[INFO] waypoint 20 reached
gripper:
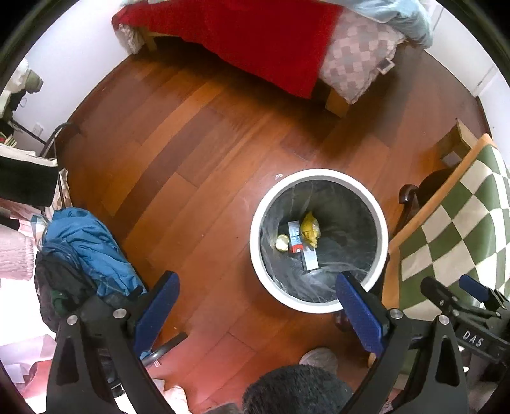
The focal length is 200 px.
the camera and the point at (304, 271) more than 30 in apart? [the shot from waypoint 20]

nope

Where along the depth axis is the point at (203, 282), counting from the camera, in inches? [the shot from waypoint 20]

22.6

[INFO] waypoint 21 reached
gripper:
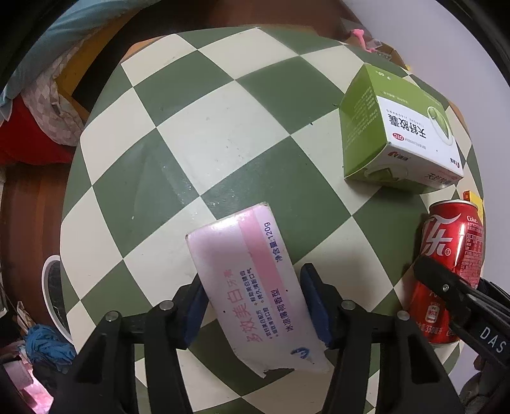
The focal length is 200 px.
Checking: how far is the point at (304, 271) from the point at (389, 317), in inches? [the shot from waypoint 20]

19.3

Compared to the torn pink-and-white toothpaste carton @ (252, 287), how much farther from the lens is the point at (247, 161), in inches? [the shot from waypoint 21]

1.7

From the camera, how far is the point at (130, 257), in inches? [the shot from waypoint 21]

5.0

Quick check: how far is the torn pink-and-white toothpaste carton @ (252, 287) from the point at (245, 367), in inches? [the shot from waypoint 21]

3.5

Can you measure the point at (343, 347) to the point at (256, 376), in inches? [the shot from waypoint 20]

12.3

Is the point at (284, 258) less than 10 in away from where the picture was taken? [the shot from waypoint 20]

nope

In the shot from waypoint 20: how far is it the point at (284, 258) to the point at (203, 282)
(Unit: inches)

10.4

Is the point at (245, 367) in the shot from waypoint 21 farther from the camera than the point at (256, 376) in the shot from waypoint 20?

nope

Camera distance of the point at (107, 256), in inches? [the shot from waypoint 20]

18.2

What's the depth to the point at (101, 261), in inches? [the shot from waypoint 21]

4.9

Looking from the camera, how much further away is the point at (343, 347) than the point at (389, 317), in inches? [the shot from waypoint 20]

17.4

